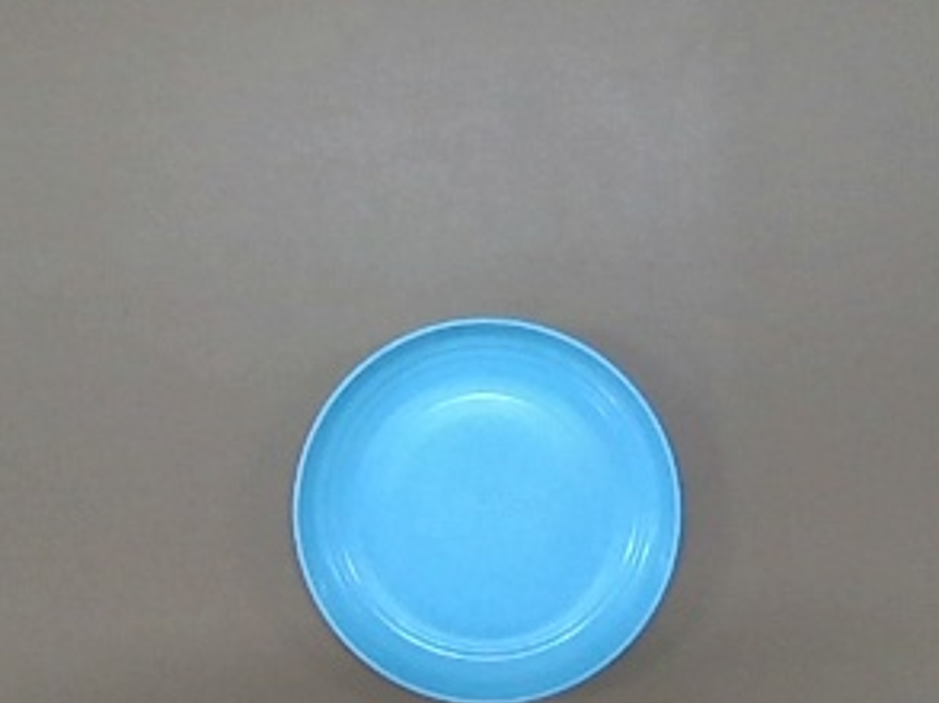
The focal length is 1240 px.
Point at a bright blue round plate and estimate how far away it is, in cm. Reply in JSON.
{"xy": [487, 496], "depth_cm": 64.6}
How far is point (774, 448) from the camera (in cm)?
64.8
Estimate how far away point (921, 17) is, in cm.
64.7
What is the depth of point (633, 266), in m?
0.652
